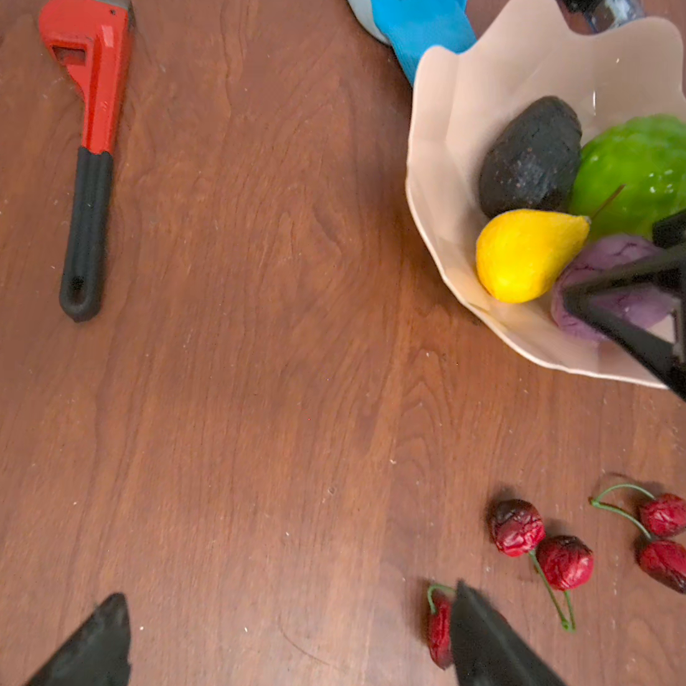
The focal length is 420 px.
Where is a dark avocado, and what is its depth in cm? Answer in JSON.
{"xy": [533, 157], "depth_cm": 26.2}
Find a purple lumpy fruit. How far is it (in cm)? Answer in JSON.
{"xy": [641, 304], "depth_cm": 22.8}
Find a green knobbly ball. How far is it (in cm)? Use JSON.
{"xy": [649, 154], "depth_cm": 25.3}
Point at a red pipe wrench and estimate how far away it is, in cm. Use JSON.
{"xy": [85, 27], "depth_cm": 29.3}
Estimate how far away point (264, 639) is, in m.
0.25
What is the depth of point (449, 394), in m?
0.29
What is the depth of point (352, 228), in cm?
30.7
